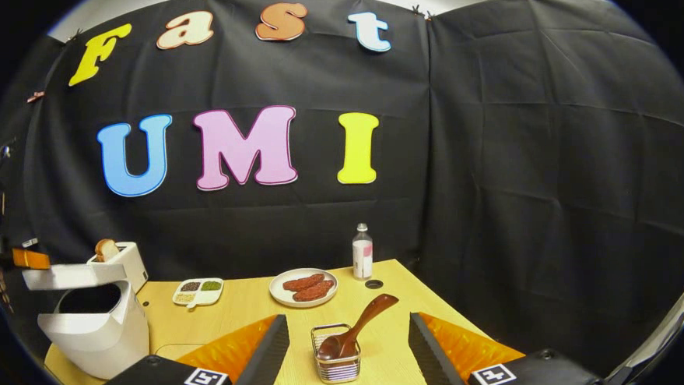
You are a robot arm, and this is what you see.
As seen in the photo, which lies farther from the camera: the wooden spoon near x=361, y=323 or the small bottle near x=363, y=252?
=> The small bottle.
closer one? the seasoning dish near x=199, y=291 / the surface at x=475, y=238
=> The seasoning dish near x=199, y=291.
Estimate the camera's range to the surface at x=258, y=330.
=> 11.2 cm.
